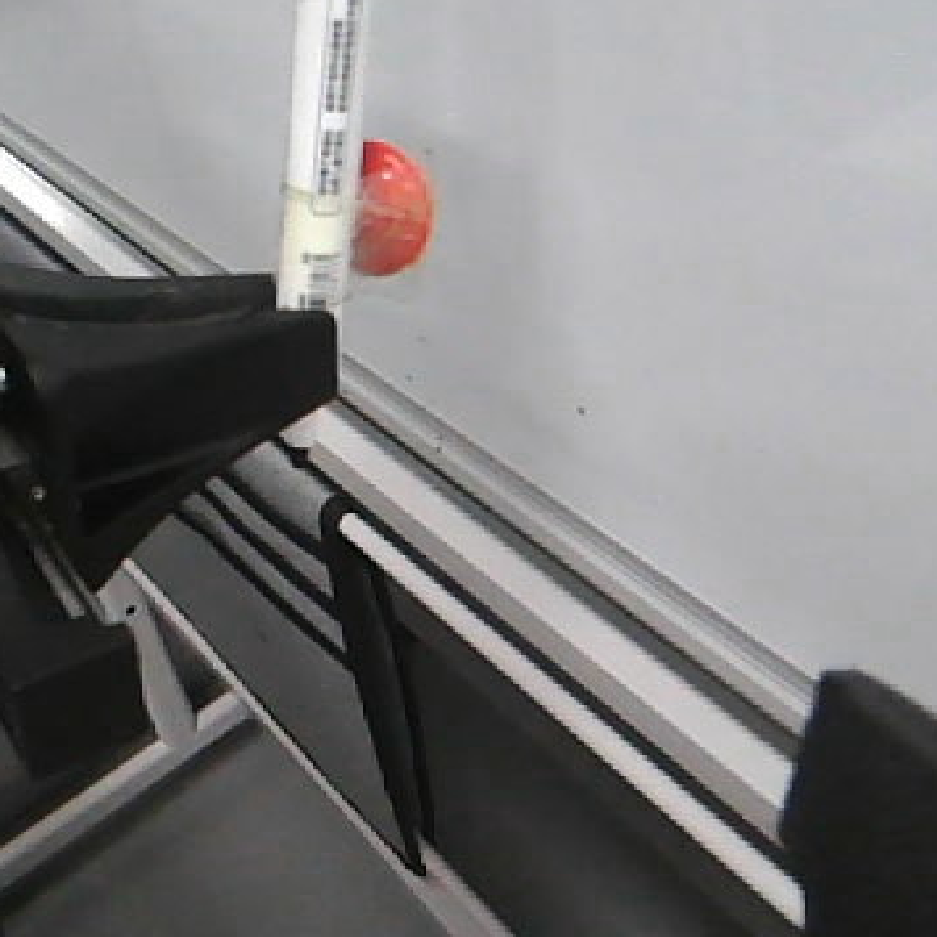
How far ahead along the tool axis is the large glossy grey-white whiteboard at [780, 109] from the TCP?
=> around 14.0 cm
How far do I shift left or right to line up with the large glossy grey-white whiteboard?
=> 8.3 cm right
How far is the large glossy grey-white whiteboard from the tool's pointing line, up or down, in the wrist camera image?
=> 4.2 cm up
